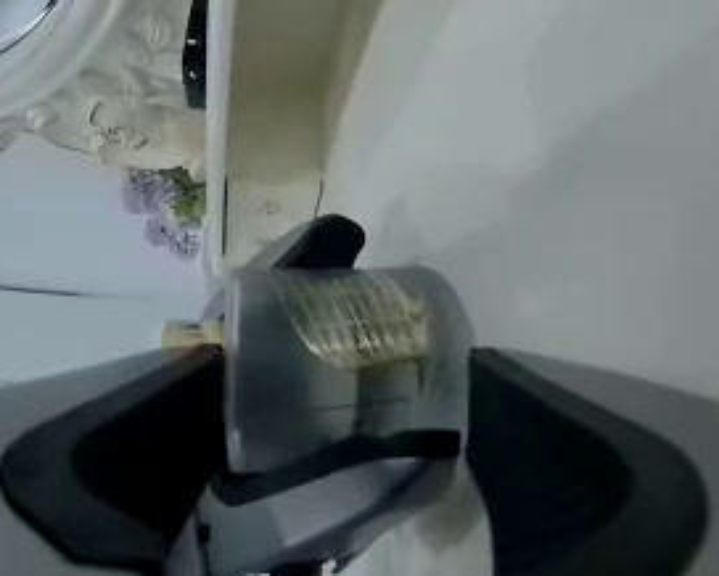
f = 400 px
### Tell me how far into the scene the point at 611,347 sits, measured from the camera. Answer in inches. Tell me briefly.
The point at 611,347 has a depth from the camera of 3.2 in.

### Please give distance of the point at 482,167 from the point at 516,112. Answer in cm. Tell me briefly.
The point at 516,112 lies at a distance from the point at 482,167 of about 2.2 cm.

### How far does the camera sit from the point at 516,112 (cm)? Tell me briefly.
The point at 516,112 has a depth from the camera of 9.9 cm.

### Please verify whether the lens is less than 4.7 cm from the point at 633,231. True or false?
false

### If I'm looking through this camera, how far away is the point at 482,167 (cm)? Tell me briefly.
The point at 482,167 sits 11.8 cm from the camera.

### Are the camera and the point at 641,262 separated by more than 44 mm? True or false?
true

